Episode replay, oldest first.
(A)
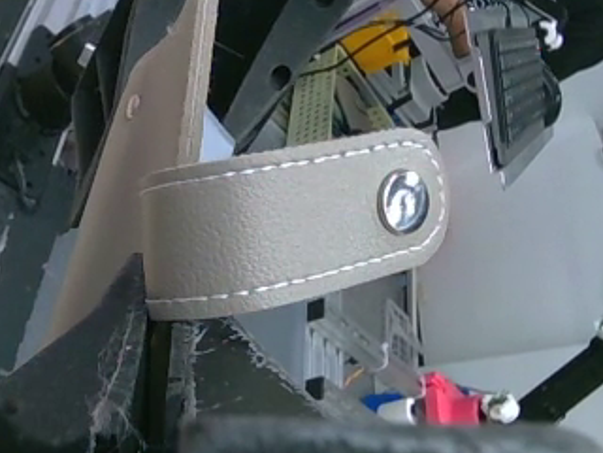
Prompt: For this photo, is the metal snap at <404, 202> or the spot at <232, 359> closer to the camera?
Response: The spot at <232, 359>, by the look of it.

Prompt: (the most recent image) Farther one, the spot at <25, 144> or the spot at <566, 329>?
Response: My answer is the spot at <566, 329>.

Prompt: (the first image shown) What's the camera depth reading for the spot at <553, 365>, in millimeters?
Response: It's about 2907 mm away.

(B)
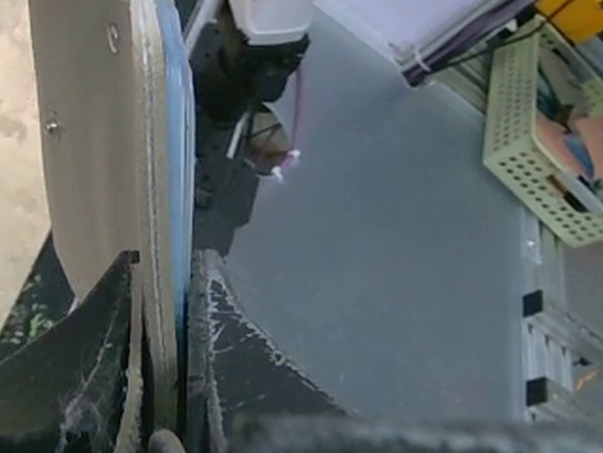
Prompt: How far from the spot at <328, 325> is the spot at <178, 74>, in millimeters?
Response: I'd say 598 mm.

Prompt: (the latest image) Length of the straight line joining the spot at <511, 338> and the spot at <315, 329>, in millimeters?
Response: Straight line: 300 mm.

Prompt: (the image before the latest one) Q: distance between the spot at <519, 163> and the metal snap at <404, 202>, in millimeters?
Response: About 796 mm, straight-line.

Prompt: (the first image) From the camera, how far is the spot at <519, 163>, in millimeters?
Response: It's 874 mm away.

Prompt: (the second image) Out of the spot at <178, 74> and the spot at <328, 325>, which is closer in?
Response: The spot at <178, 74>, I think.

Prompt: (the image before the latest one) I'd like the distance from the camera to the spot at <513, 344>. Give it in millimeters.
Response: Approximately 3056 mm.

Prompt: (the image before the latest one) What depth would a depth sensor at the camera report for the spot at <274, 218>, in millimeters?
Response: Roughly 109 mm.

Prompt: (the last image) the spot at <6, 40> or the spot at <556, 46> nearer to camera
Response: The spot at <6, 40> is the nearer one.

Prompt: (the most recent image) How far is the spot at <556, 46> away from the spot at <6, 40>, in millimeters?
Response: Close to 865 mm.

